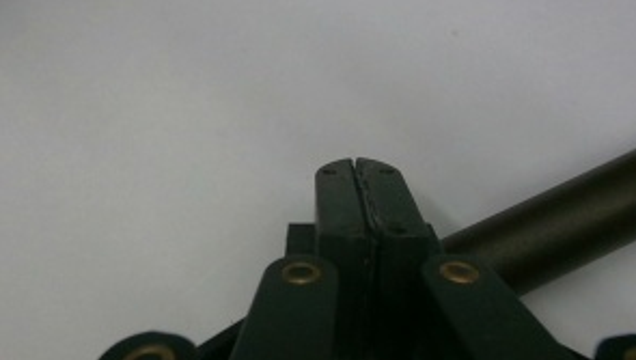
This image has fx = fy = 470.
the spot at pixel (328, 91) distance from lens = 140 mm.
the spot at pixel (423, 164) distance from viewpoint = 129 mm.
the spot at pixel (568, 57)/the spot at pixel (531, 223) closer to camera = The spot at pixel (531, 223).
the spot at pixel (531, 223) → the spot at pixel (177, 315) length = 87 mm.
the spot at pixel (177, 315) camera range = 121 mm.
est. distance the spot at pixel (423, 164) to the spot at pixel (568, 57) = 55 mm.
